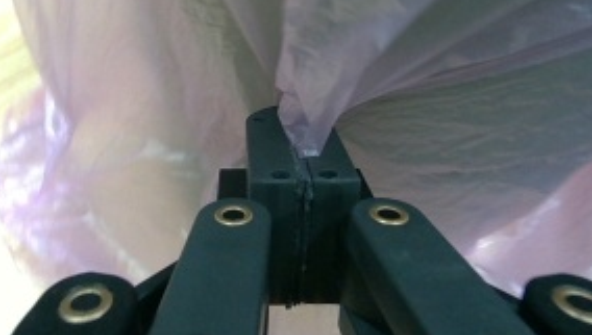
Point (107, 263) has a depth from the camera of 184 millimetres.
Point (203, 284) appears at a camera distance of 60 millimetres.
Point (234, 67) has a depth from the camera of 133 millimetres.
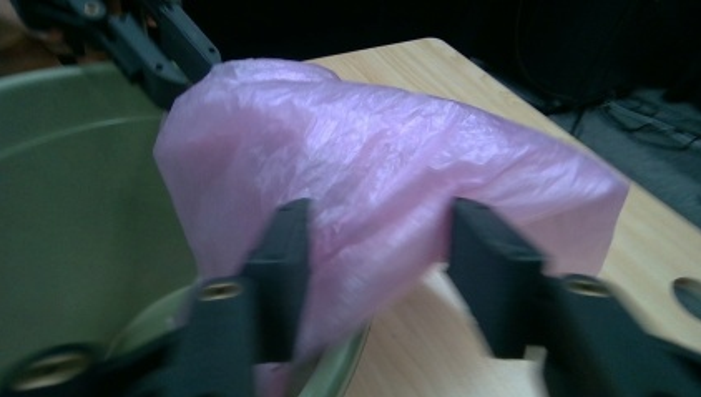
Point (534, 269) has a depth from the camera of 70 millimetres.
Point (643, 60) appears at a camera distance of 1598 millimetres.
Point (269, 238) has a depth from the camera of 82 millimetres.
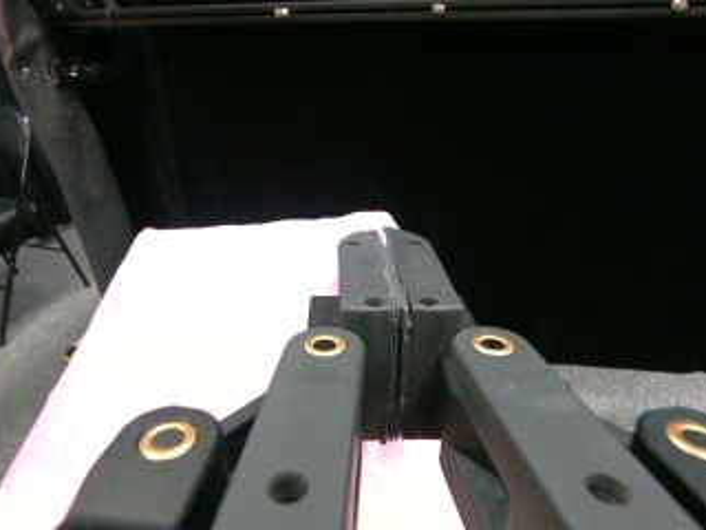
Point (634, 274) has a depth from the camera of 1175 millimetres.
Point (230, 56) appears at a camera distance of 1122 millimetres.
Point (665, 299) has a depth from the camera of 1195 millimetres.
